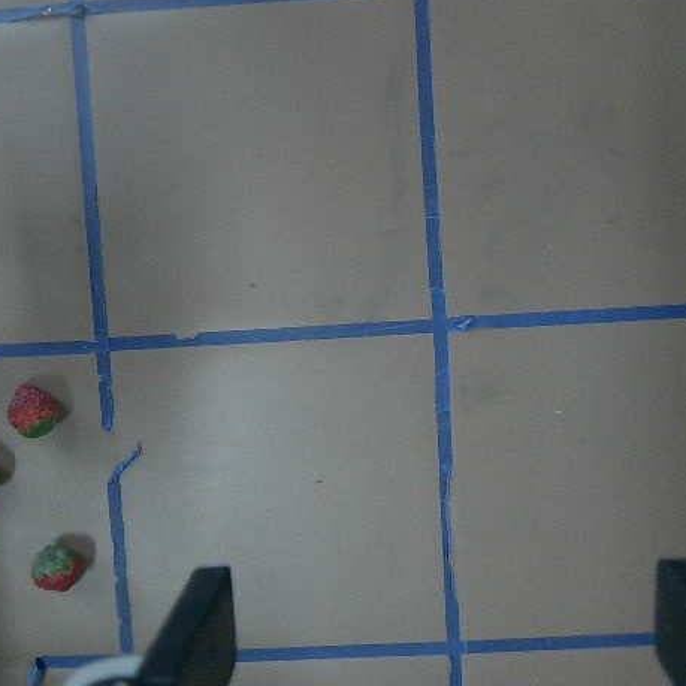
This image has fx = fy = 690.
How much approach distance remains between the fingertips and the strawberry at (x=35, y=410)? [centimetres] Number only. 32.7
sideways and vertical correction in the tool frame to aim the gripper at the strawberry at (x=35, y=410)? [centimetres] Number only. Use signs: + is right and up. [-26.6, -3.4]
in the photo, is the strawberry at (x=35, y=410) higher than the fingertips yes
